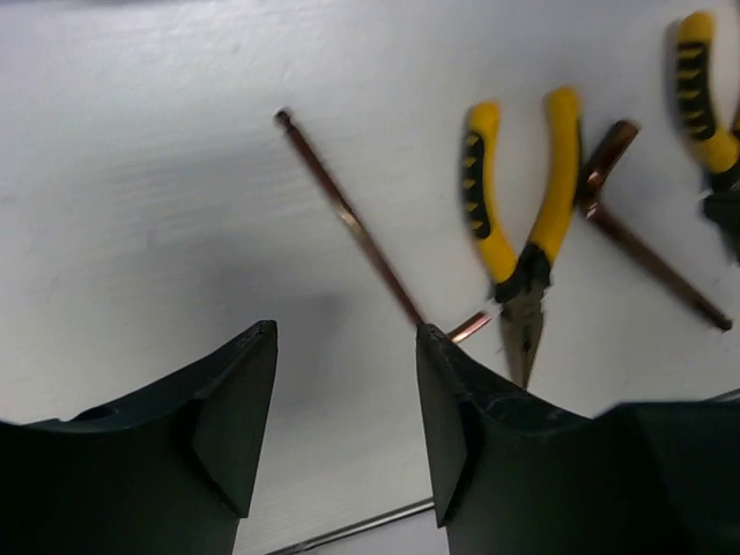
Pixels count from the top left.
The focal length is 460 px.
### Find the left/right offset of the thin coppery L-shaped hex key near (340, 205) relative to the tips of the gripper.
0.004 m left

### If the gripper moves 0.05 m in the direction it points, is it still short of the thin coppery L-shaped hex key near (340, 205), or not?
(A) No
(B) Yes
B

